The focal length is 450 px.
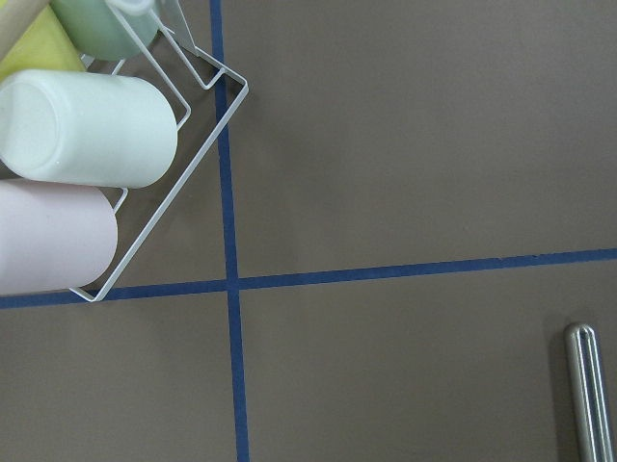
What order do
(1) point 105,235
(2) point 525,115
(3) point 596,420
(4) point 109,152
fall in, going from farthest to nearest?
(2) point 525,115 → (3) point 596,420 → (1) point 105,235 → (4) point 109,152

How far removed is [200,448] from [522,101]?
1.353 ft

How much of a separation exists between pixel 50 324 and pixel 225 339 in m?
0.14

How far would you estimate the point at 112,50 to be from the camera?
0.31 m

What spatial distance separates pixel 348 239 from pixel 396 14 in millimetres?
212

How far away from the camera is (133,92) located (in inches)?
10.74

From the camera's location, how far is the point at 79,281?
0.924 ft

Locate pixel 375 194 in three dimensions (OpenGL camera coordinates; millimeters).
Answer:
(58, 34, -394)

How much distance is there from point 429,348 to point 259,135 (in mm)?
236

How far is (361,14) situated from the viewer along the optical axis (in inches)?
16.14

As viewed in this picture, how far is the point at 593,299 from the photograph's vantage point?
1.289ft

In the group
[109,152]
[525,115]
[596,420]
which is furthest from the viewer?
[525,115]

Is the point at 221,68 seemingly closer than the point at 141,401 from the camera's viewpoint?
No

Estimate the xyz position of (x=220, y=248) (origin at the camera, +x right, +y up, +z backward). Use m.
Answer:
(-0.076, -0.013, -0.384)

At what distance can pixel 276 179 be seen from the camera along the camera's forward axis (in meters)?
0.39

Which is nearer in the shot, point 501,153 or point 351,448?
point 351,448

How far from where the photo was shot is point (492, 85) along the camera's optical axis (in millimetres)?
409

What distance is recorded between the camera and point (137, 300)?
0.38 metres

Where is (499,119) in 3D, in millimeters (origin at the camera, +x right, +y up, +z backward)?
(173, 103, -406)

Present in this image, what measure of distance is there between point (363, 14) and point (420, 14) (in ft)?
0.17

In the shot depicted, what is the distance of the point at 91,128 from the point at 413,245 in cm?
26.6

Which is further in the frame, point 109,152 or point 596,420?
point 596,420

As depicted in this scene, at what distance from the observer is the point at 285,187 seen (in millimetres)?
391
